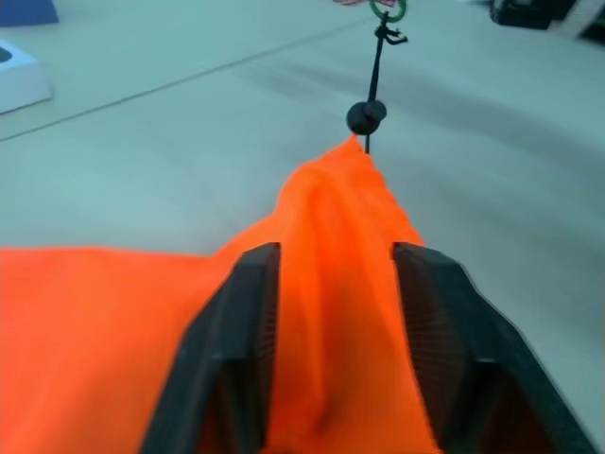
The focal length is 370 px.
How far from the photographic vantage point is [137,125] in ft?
0.85

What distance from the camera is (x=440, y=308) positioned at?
0.07m

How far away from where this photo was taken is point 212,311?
0.232ft

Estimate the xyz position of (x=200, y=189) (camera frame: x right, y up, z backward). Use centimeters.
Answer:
(-5.9, 2.3, -21.6)

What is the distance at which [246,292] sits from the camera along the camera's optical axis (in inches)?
2.87

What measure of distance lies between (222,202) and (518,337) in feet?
0.55

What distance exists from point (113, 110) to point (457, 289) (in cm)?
27.6

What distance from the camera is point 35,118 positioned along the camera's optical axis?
250 millimetres

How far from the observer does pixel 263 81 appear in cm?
32.7

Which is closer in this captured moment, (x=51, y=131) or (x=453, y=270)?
(x=453, y=270)

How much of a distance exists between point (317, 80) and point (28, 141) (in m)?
0.23

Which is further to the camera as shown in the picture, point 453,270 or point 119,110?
point 119,110

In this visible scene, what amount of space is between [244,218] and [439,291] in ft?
0.45

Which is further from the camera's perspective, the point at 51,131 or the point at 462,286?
the point at 51,131

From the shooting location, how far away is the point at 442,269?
8.0 centimetres

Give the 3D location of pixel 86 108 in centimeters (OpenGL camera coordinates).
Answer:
(-15.6, 8.7, -26.7)

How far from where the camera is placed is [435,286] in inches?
2.97

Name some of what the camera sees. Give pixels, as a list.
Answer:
- cord stopper [366,115]
